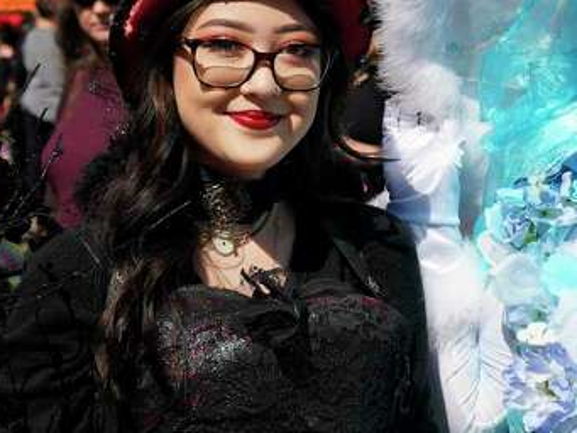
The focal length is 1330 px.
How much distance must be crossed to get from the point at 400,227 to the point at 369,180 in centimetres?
12

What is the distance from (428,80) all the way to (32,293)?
2.40 feet

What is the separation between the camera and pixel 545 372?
6.40ft

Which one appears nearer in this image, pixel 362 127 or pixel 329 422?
pixel 329 422

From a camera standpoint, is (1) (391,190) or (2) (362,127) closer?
(1) (391,190)

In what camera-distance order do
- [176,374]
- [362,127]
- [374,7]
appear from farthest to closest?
[362,127] → [374,7] → [176,374]

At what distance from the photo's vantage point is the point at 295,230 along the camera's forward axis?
202 centimetres

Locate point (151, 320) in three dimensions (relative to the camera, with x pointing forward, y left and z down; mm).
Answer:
(1807, 184, 139)

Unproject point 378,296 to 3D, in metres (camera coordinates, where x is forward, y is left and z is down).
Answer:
(1.94, -0.13, 0.12)

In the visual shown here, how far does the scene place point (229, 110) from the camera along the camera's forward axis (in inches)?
72.6

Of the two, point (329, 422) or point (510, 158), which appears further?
point (510, 158)

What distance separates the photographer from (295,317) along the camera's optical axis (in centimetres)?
181

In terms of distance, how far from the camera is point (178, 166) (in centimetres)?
190

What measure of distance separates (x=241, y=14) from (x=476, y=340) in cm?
63

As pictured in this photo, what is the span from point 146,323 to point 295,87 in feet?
1.26

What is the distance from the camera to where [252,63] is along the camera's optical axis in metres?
1.83

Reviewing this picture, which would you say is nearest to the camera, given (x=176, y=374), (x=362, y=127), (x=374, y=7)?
(x=176, y=374)

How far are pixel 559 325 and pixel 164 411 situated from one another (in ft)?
1.95

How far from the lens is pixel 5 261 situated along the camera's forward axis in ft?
7.27

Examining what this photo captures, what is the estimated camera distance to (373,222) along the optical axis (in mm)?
2023

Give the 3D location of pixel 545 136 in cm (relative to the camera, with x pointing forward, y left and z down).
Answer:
(216, -42, -13)

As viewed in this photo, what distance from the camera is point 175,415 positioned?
1.81m

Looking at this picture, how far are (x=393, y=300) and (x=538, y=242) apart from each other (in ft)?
0.90
